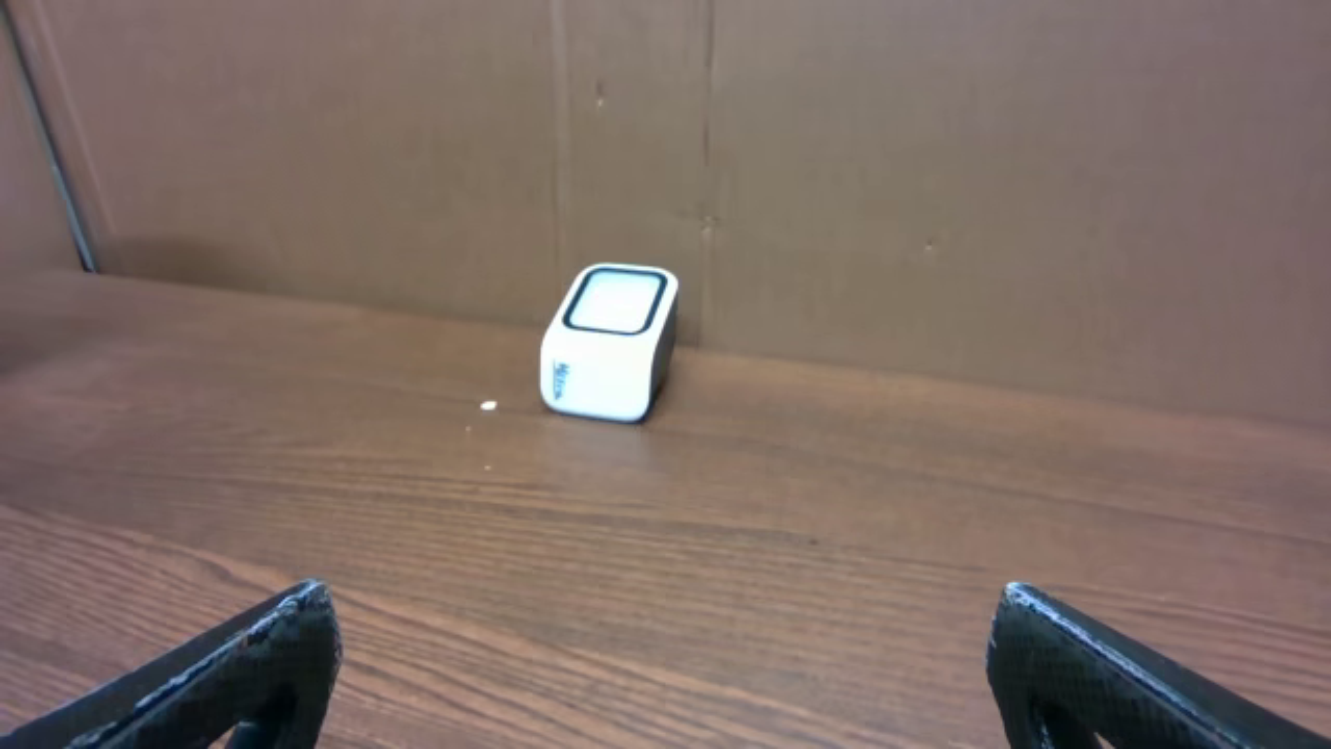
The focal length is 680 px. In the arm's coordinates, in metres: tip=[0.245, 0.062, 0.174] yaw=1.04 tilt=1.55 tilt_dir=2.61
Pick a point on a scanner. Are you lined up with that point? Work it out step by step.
Scanner: at (614, 344)
Going straight down, the gripper lands: below the picture
Gap right in the picture ≈ -0.036 m
Gap up in the picture ≈ 0.396 m
Picture right, in the arm's axes = (cos(yaw), sin(yaw)) = (cos(1.04), sin(1.04)) = (0.506, 0.862)
Picture up, in the arm's axes = (-sin(yaw), cos(yaw)) = (-0.862, 0.506)
Move = gap right · picture right + gap up · picture up = -0.036 · (0.506, 0.862) + 0.396 · (-0.862, 0.506) = (-0.360, 0.169) m
New position = tip + move = (0.245, 0.062) + (-0.360, 0.169) = (-0.115, 0.231) m
Distance to move = √((-0.360)² + 0.169²) = 0.398 m
Lined up (within 0.02 m)? 0.398 ≥ 0.02, so no
